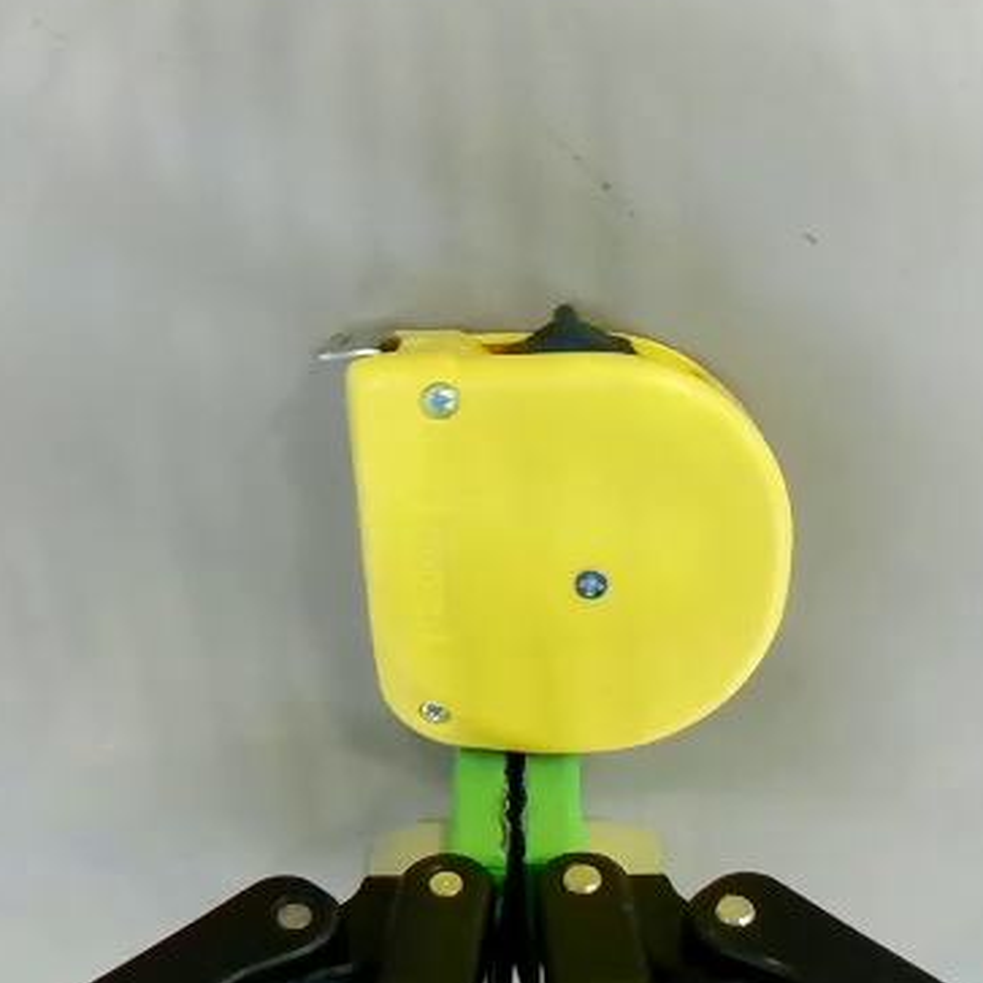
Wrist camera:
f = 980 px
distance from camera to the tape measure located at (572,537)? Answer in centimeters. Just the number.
11.2
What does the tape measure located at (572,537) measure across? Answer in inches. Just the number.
2.0
